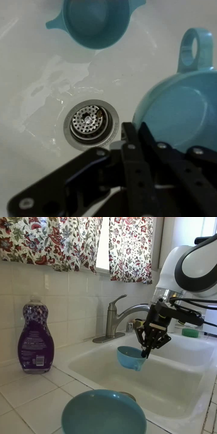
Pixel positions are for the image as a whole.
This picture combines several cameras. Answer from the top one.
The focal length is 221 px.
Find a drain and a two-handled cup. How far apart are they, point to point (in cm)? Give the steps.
Drain: pixel (90, 122), depth ~ 43.7 cm
Two-handled cup: pixel (95, 22), depth ~ 36.0 cm
Difference in the image plane ~ 16.6 cm
Depth difference = 43.7 - 36.0 = 7.7 cm
Straight-line distance = sqrt(difference in the image plane**2 + depth difference**2) = sqrt(16.6**2 + 7.7**2) = 18.3 cm
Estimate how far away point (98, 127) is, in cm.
44.7
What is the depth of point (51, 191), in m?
0.091
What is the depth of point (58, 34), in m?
0.357
